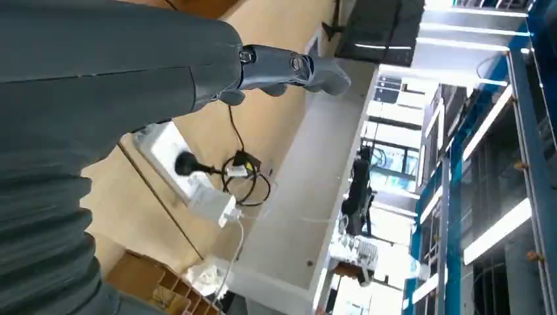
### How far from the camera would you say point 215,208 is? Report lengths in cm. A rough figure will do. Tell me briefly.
The depth of point 215,208 is 48 centimetres.

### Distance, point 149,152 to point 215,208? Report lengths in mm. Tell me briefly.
The segment joining point 149,152 and point 215,208 has a length of 143 millimetres.

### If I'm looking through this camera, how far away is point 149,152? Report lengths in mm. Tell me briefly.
Measured from the camera, point 149,152 is 396 millimetres away.

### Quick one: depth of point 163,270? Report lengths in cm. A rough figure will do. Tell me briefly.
Point 163,270 is at a depth of 40 centimetres.

